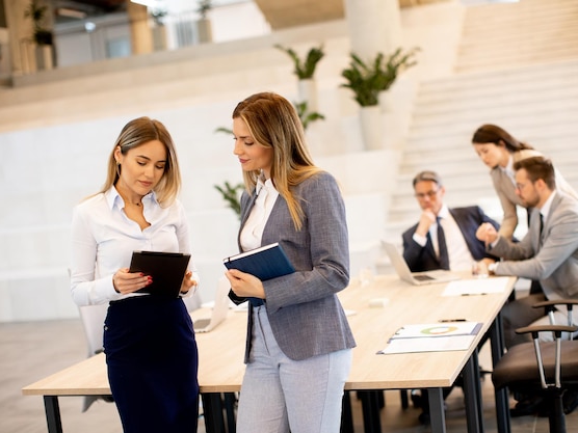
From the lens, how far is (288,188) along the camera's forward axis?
254cm

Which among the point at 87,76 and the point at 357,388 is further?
the point at 87,76

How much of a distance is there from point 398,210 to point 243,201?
7.33m

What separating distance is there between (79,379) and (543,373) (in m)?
1.90

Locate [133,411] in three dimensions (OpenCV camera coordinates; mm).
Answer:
(-511, 643, 2812)

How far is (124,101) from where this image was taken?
1519 centimetres

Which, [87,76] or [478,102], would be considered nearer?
[478,102]

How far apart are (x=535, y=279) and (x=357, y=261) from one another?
3.49 m

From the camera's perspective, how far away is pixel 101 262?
292 centimetres

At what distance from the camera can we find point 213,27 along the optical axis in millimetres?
17623

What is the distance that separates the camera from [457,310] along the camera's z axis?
13.3 ft

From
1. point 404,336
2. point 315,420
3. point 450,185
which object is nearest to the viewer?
point 315,420

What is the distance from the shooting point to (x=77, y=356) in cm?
769

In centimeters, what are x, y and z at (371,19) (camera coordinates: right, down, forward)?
(112, -269, 1163)

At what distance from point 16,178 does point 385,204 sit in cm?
557

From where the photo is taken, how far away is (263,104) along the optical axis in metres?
2.52

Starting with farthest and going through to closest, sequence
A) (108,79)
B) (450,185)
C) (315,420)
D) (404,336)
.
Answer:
(108,79), (450,185), (404,336), (315,420)

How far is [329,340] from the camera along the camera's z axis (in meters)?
2.52

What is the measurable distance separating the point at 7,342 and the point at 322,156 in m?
4.40

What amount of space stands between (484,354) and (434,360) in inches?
135

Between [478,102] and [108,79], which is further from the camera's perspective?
[108,79]

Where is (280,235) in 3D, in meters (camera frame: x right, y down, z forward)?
(-0.03, 0.06, 2.53)

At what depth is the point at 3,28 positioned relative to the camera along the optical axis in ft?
60.9
